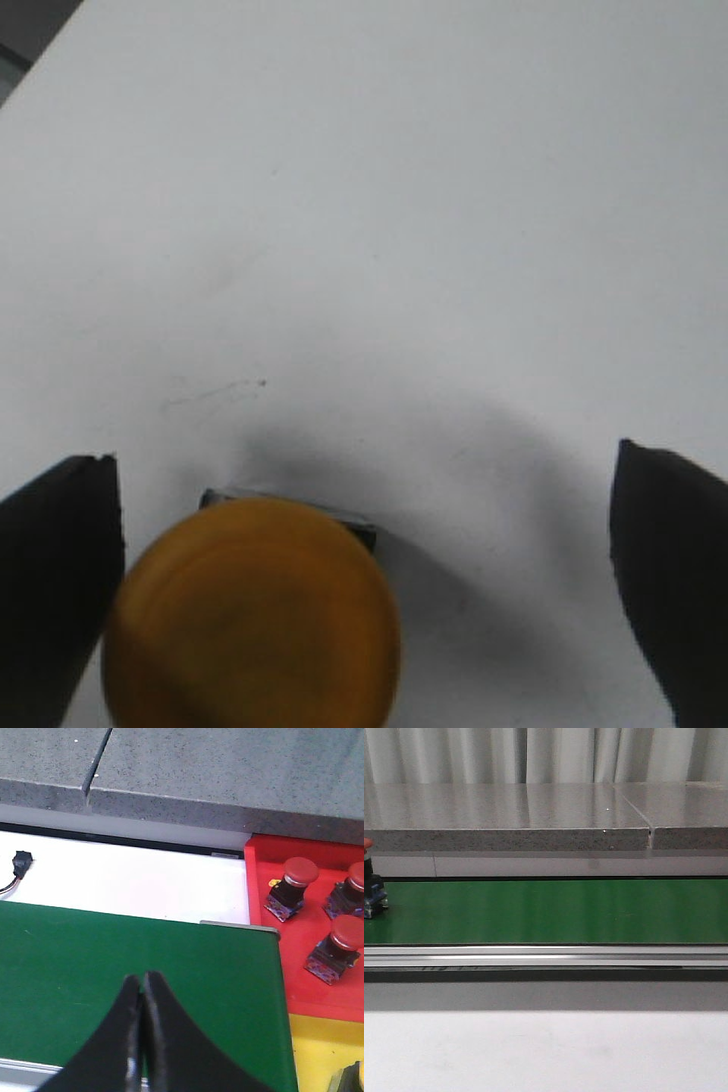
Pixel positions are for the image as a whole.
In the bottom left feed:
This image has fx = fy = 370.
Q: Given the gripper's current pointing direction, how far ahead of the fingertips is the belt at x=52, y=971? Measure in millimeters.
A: about 189 mm
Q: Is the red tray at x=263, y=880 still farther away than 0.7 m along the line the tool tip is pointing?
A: no
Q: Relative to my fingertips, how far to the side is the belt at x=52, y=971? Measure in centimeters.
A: left: 8.2 cm
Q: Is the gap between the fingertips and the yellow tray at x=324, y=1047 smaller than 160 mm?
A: no
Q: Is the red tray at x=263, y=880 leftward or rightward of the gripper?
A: right
